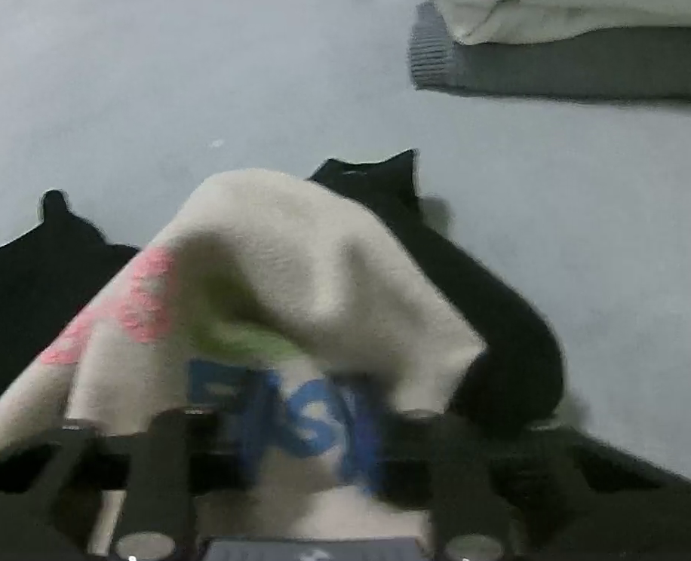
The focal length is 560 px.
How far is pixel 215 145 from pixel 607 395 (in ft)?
0.81

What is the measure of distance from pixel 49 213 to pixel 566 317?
25.6 cm

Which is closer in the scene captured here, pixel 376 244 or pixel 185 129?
pixel 376 244

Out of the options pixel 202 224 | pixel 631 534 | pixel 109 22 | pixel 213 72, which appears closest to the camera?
pixel 631 534

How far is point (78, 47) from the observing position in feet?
1.65

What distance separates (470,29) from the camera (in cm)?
26.3

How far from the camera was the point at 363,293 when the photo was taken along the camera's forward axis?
5.29 inches

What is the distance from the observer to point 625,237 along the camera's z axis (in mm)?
208

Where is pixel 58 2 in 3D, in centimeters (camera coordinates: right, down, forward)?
(-43.2, -41.9, 69.1)

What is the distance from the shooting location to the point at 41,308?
230 millimetres

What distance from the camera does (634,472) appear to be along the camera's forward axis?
0.07m

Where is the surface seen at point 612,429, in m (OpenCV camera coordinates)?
(0.085, 0.048, 0.160)

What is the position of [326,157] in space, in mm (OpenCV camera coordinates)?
(-10, -62, 280)

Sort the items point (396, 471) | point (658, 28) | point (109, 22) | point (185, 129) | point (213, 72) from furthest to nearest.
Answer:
point (109, 22) > point (213, 72) > point (185, 129) > point (658, 28) > point (396, 471)

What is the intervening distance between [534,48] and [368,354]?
0.694 feet

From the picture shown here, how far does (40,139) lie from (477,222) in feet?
1.11

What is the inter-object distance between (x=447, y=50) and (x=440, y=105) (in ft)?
0.10

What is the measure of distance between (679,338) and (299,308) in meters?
0.14

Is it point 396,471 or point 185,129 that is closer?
point 396,471

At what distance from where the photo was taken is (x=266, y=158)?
0.29m

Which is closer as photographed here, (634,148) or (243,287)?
(243,287)

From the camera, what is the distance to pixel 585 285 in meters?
0.20

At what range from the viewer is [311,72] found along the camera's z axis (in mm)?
343
